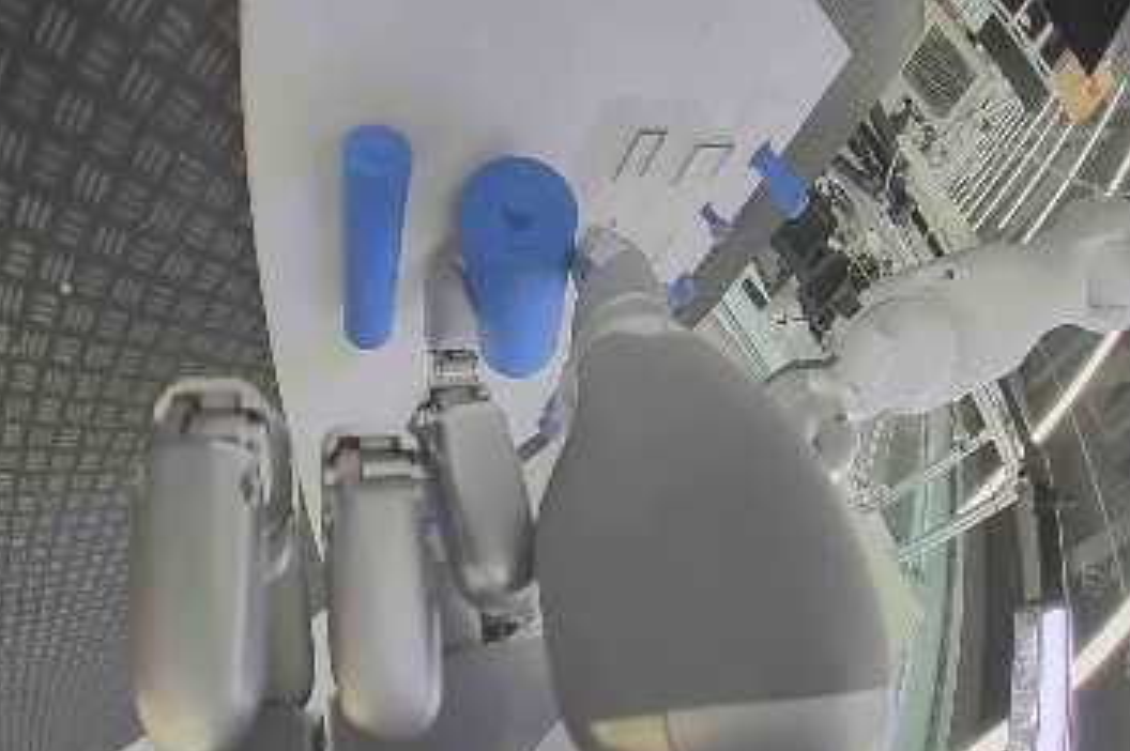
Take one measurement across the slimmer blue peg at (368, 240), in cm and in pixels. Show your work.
Actual span ~ 4.8 cm
Edges: (358, 348), (380, 127)
Span in pixels = sqrt((380 - 358)**2 + (348 - 127)**2) = 222 px
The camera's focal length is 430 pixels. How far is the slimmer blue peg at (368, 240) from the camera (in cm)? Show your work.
Distance = focal length * actual span / span in pixels = 430 * 4.8 / 222 = 9.3 cm
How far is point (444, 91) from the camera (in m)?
0.089
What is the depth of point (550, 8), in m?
0.090
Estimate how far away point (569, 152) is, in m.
0.135
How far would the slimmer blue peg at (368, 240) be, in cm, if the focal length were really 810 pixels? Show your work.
Distance = focal length * actual span / span in pixels = 810 * 4.8 / 222 = 17.5 cm
